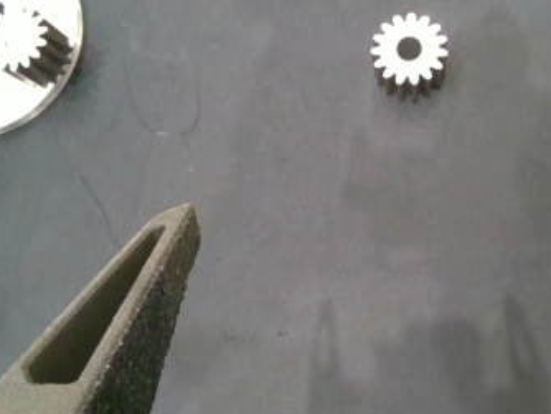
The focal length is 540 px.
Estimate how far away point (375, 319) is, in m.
0.303
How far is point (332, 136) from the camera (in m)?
0.319
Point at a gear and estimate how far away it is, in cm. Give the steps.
Pixel: (408, 53)
Opposite edges: (401, 99), (416, 15)
Size in pixels = sqrt((416 - 401)**2 + (99 - 15)**2) = 85 px
Real size ~ 4.6 cm
Depth = focal length * real size / size in pixels = 540 * 4.6 / 85 = 29.2 cm
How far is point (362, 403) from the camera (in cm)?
29.7
